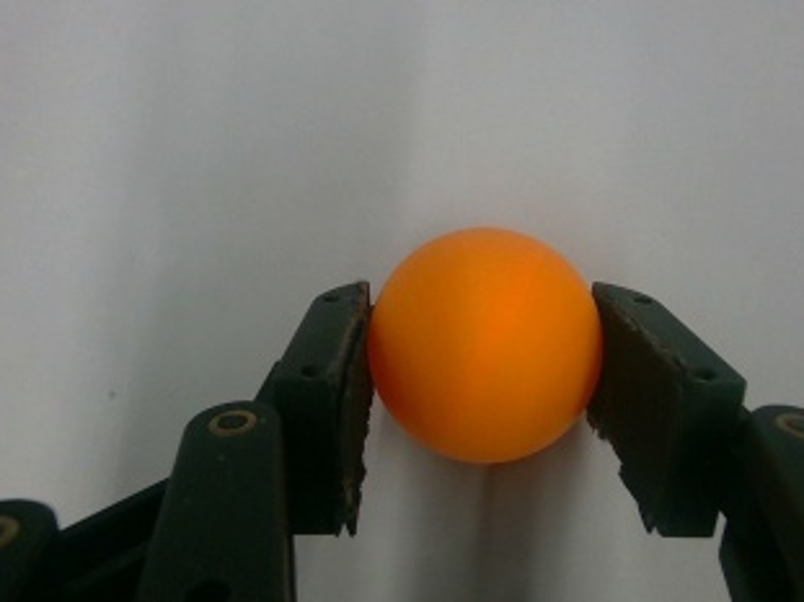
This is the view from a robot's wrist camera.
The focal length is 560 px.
Q1. What's the minimum gripper opening that fits around the small orange ball @ <484, 342> in centimetres?
A1. 3.3

Q2. Give me the range from the camera to the small orange ball @ <484, 342>. Give it in centimetres.
A2. 7.2

